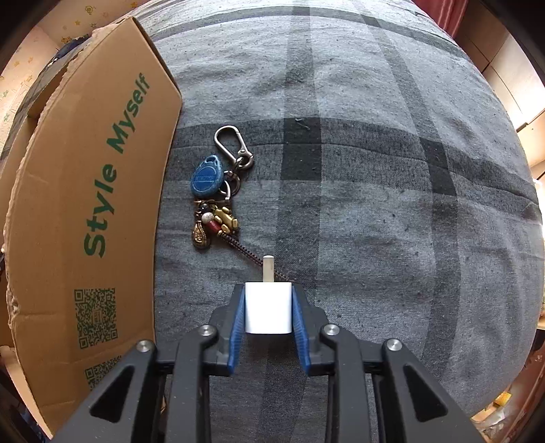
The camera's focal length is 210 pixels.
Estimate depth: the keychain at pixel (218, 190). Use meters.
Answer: 0.145 meters.
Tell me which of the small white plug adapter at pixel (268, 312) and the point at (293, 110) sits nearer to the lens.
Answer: The small white plug adapter at pixel (268, 312).
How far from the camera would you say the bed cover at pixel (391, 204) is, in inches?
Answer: 5.0 inches.
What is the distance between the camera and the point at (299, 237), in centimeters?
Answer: 13.3 centimeters.
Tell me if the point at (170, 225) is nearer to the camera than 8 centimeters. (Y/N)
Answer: N.
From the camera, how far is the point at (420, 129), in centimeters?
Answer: 13.1 centimeters.
